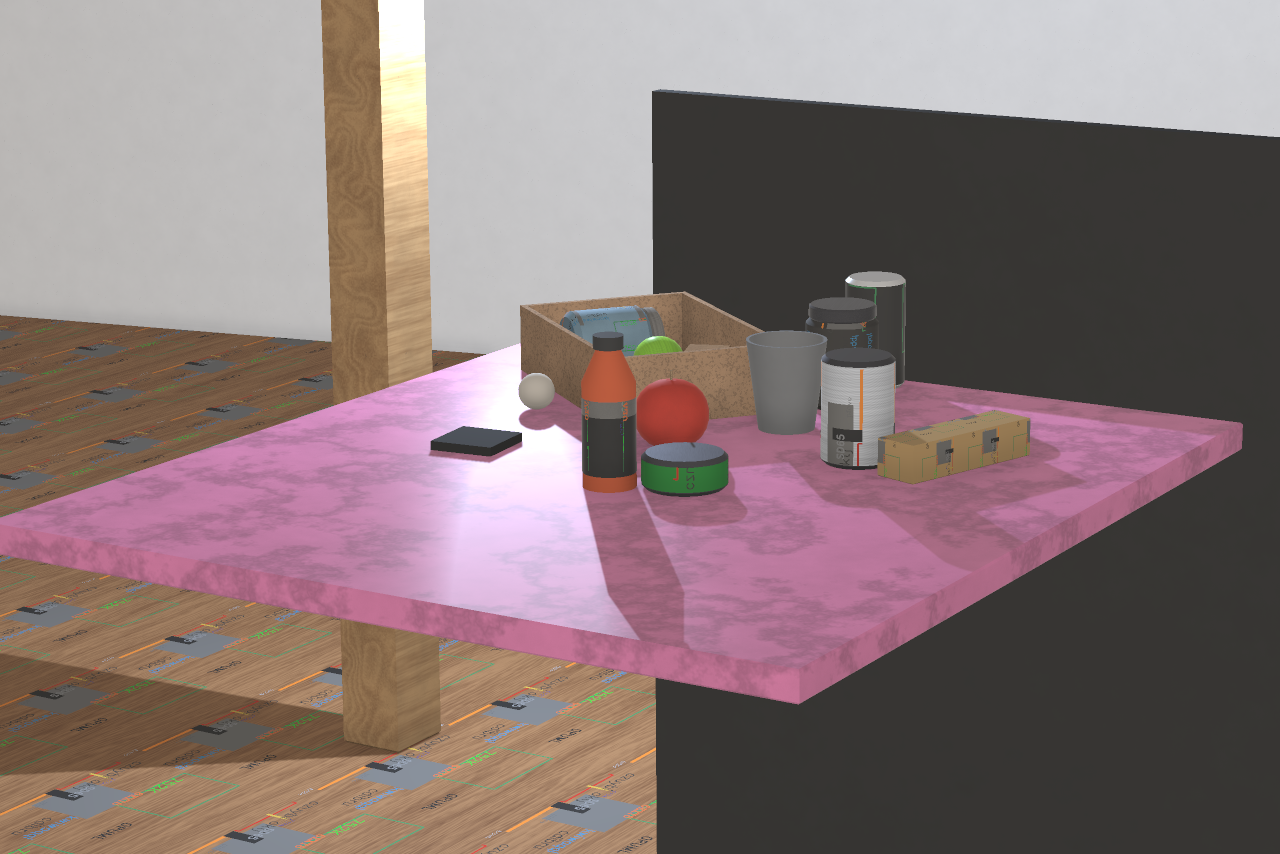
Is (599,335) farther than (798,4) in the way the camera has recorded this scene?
No

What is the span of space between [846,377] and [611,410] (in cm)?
24.5

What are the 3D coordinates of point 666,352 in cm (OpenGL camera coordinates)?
(2.9, 8.1, -348.7)

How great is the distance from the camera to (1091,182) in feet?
12.121

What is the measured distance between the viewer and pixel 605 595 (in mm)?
2783

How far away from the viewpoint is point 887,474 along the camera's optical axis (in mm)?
3160

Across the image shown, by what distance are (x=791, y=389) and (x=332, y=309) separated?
1432 mm

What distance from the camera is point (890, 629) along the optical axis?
106.76 inches

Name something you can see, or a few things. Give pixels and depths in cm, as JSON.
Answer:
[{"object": "bottle", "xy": [608, 418], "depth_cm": 309.6}, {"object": "tile", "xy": [476, 441], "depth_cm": 327.8}]

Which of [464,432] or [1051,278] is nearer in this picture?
[464,432]

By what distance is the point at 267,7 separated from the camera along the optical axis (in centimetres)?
734.3

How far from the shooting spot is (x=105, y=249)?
25.095 feet

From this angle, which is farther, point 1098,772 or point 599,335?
point 1098,772

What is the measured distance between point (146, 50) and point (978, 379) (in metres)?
4.060

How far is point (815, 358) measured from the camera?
3316 millimetres

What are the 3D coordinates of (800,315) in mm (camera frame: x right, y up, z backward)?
(197, 137, -3937)

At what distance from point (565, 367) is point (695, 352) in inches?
7.02

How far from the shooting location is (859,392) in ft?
10.399
